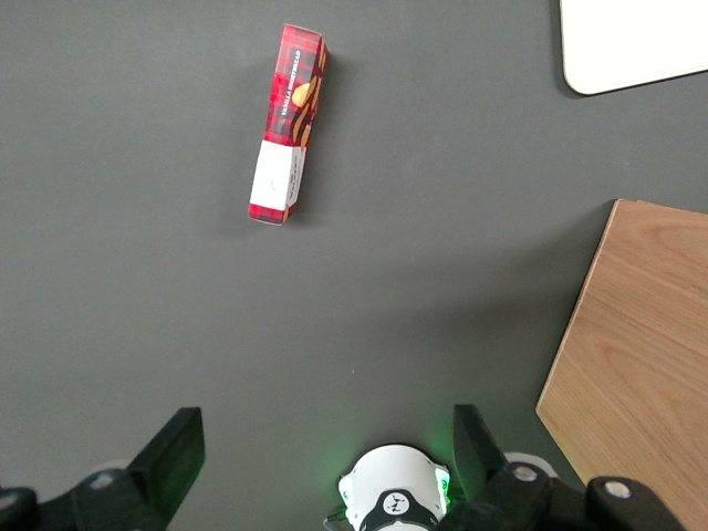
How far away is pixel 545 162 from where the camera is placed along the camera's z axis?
58.2cm

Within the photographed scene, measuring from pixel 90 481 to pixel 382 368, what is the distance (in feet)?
1.923

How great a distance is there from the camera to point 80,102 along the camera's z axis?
55.8 cm

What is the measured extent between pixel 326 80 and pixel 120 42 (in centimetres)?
26.4

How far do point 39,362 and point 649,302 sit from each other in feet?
2.824

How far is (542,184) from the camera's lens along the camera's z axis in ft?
1.936

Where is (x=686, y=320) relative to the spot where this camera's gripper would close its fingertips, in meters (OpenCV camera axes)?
(0.351, -0.002, 0.275)

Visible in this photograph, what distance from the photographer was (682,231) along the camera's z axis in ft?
1.538

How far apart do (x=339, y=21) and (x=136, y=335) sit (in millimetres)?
532

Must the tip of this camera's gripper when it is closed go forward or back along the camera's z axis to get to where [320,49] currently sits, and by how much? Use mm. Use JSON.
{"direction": "forward", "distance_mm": 304}

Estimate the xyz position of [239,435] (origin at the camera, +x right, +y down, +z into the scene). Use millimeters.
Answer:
(-195, 272, 709)

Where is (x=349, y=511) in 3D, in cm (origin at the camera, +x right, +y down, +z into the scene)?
(-1.3, 37.9, 67.4)

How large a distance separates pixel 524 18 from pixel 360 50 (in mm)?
209

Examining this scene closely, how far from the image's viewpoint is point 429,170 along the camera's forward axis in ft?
1.919

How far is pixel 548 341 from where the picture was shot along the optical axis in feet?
2.162

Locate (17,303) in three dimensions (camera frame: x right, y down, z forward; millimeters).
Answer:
(-509, 48, 639)

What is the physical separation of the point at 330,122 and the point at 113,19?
294 mm

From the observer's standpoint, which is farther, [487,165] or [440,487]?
[440,487]

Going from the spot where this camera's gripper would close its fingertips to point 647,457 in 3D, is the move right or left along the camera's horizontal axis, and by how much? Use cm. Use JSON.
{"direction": "right", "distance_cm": 32.0}

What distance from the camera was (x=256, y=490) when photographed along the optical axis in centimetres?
74.3

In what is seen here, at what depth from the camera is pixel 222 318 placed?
646 mm

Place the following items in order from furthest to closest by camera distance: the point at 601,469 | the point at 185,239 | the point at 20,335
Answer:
1. the point at 20,335
2. the point at 185,239
3. the point at 601,469

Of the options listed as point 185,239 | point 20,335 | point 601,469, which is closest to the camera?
point 601,469

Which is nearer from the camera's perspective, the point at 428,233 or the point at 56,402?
the point at 428,233

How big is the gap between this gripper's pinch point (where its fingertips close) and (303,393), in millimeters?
546

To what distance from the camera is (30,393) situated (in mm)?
684

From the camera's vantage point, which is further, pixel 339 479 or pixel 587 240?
pixel 339 479
